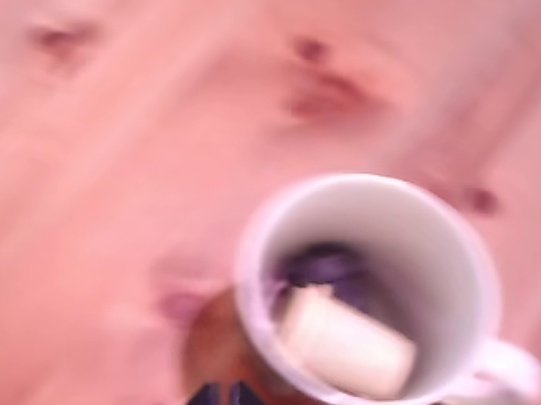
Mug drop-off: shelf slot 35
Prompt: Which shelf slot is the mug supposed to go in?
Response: Slot 35

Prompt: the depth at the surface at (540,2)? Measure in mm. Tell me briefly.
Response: Somewhere near 407 mm.

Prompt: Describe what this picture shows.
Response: A blurry view looks down at a white mug holding a pale object and a dark purplish object, with a round brownish thing partly hidden beside it on a pinkish wooden surface.

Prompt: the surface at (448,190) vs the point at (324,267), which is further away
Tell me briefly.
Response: The surface at (448,190), I'd say.

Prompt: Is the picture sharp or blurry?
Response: The picture is blurry, with soft edges throughout.

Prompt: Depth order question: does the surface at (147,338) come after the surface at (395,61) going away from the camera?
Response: No

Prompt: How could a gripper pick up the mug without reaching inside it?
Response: Grip it by the handle

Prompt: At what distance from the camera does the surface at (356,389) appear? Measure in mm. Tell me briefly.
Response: I'd say 256 mm.

